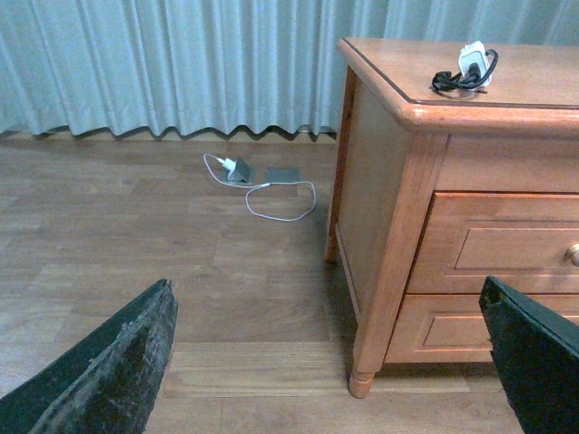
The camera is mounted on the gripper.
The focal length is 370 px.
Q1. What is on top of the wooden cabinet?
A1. A white plug-like object with a black cord

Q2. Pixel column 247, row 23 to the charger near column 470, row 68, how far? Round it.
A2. ~1.2 m

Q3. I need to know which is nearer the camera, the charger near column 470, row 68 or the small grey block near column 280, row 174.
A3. Pretty sure it's the charger.

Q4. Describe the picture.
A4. A wooden cabinet with drawers stands on a grey-brown wood floor, with a corded object on its top, more corded items on the floor, a light blue curtain behind and two dark gripper fingers at the lower edges.

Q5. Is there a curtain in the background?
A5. Yes, a light blue curtain hangs across the back.

